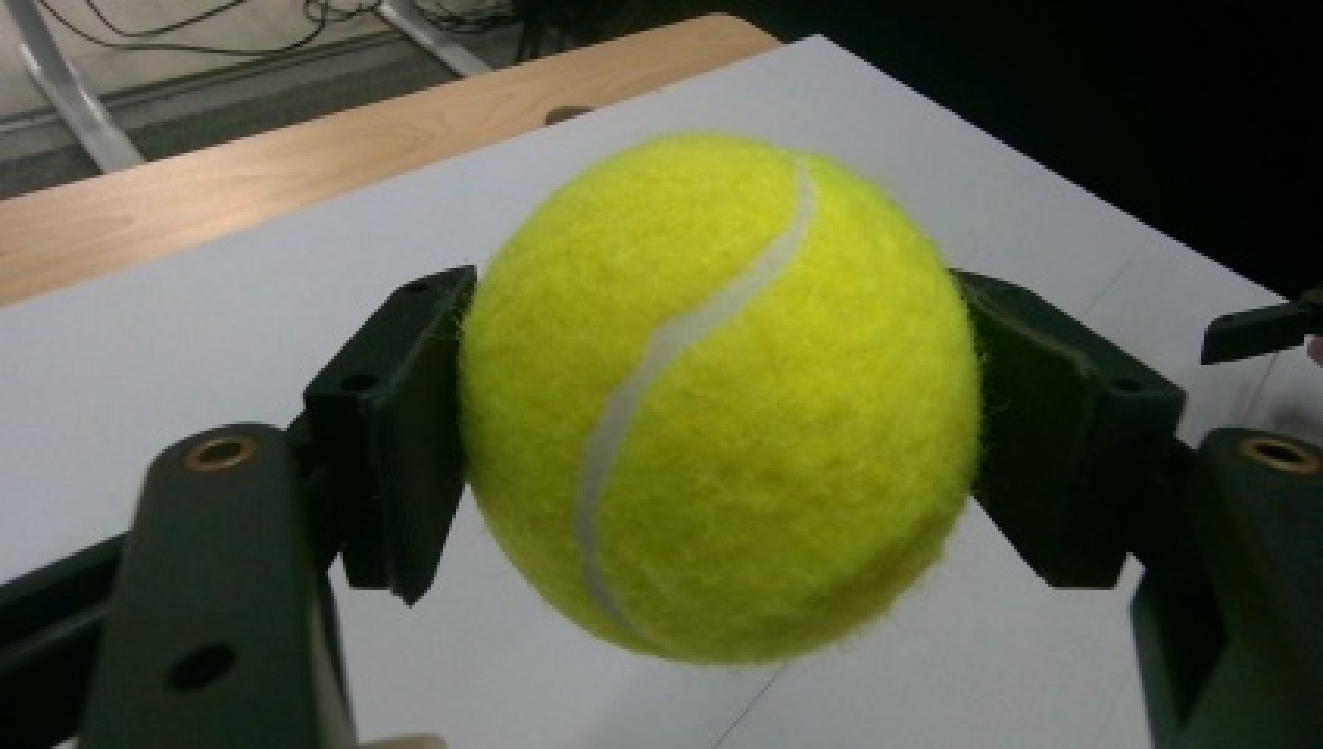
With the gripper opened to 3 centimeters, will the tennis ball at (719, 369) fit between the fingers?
No
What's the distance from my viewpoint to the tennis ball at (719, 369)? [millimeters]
71 millimeters
